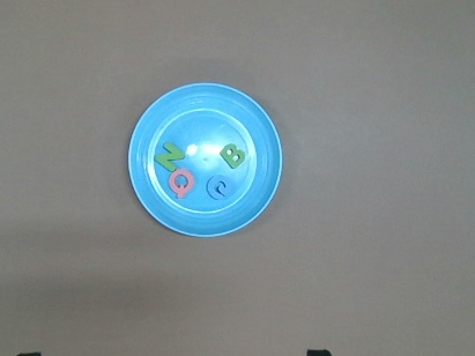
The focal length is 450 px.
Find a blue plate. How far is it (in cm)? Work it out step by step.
Position in the image: (205, 145)
Edge pixels: (128, 160), (281, 160)
Size in pixels = 281 - 128 = 153 px
Physical size ≈ 19.7 cm
Depth = focal length * physical size / size in pixels = 450 * 19.7 / 153 = 57.9 cm
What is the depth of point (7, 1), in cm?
59.0
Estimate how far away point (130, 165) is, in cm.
57.4
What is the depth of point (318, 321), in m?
0.61
